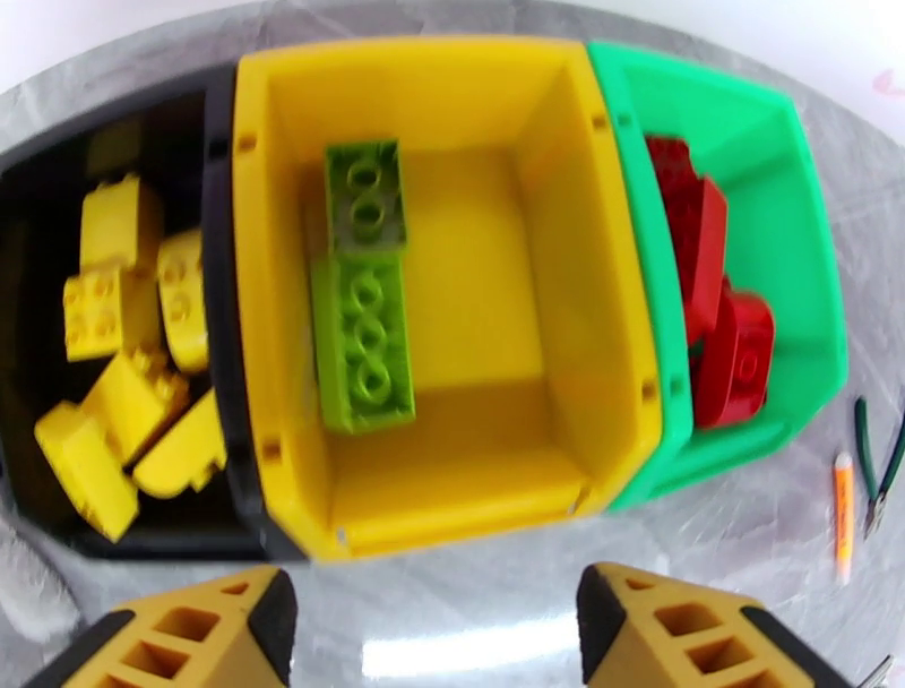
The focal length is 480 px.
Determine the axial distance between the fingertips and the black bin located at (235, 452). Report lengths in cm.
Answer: 3.8
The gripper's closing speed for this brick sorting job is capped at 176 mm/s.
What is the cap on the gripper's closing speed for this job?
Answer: The gripper's closing speed is capped at 176 mm/s.
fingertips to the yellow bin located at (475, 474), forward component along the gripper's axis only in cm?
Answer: 8.7
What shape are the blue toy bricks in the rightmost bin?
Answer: The toy bricks in the rightmost bin are red, not blue, and they include blocky and rounded shapes.
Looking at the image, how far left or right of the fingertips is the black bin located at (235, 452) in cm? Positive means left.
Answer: 5.9
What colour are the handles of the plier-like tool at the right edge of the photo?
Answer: The handles are dark green.
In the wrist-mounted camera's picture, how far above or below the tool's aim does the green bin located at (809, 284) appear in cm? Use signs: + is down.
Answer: -3.7
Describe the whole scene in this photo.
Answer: Three plastic bins, one black, one yellow and one green, stand side by side on a grey marbled surface, holding yellow, green and red toy bricks respectively. The two fingers of a gripper reach in from the bottom edge. A pair of dark green-handled pliers and an orange pen-like object lie at the right.
